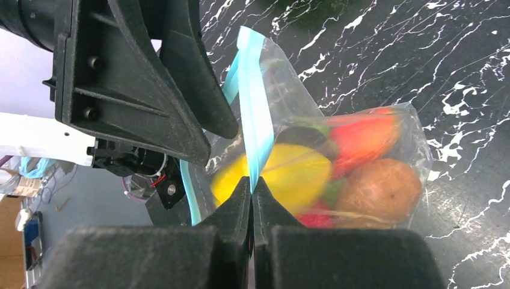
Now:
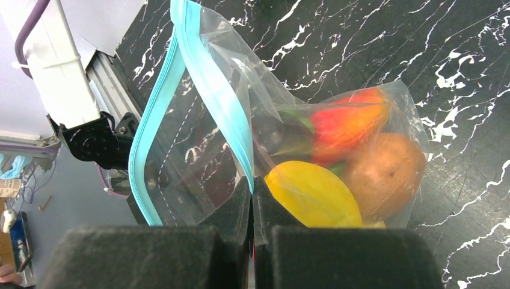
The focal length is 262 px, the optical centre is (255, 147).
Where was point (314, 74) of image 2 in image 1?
[332, 96]
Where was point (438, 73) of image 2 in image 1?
[445, 101]
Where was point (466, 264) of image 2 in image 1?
[470, 275]
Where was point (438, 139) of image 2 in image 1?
[444, 159]
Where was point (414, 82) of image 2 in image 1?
[423, 108]
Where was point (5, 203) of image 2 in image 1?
[22, 202]
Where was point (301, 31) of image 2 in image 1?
[322, 58]
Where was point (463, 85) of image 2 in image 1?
[467, 112]
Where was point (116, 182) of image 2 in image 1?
[135, 187]
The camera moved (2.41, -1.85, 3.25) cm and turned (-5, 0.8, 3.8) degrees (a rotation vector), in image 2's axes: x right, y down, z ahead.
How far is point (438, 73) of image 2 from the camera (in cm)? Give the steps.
Same point in image 1: (445, 101)
Lens distortion: small
Corrected for the turn = (445, 101) rotated by (5, -0.8, -3.8) degrees = (439, 65)
Parallax in y = 65 − 73 = -8 px, too small to triangulate
Depth ≈ 27.6 cm
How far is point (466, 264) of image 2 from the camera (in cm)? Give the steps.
Same point in image 1: (470, 275)
Lens distortion: small
Corrected for the turn = (470, 275) rotated by (5, -0.8, -3.8) degrees = (463, 233)
Parallax in y = 233 − 264 = -31 px
Pixels from centre = 233 − 147 = 86 px
Depth = (focal length × move down − pixels from centre × move ahead) / parallax = (262 × (-1.85) − 86 × 3.25) / (-31) = (-484.7 − 279.5) / (-31) = -764.2 / (-31) = 24.7 cm
